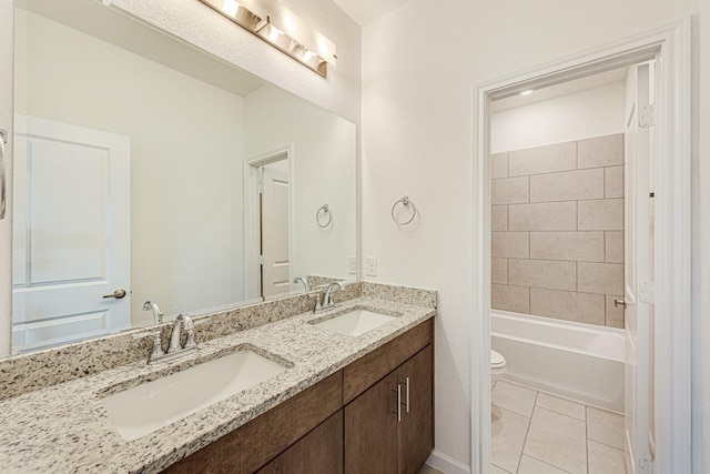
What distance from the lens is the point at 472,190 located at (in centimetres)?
148

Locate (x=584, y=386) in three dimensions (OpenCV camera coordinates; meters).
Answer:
(1.70, 1.11, 2.18)

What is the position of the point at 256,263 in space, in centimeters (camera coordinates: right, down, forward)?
(-47, 13, 141)

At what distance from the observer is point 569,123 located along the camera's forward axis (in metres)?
2.73

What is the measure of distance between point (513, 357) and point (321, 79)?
2610mm

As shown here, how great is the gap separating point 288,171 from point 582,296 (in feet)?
9.08

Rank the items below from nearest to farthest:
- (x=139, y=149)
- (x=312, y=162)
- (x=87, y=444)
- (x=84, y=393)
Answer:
(x=87, y=444)
(x=84, y=393)
(x=139, y=149)
(x=312, y=162)

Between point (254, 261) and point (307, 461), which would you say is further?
point (254, 261)

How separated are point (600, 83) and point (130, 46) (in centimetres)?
331

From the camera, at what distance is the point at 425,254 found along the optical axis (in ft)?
5.44

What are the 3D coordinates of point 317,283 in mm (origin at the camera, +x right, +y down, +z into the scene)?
(-215, 269, 1700)

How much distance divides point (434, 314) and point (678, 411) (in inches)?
36.3

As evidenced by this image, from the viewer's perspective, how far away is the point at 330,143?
1775 millimetres

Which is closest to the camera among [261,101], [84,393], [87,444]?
[87,444]

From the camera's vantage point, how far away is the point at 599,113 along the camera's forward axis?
258cm

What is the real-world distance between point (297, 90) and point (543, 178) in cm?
251

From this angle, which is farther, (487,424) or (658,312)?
(487,424)

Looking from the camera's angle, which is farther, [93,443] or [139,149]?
[139,149]

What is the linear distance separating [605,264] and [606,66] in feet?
6.47

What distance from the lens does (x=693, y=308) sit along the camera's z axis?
3.39 feet

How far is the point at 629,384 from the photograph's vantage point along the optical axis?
1.61 metres

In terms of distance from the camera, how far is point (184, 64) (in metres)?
1.15

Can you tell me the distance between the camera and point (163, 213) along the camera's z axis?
1.11m
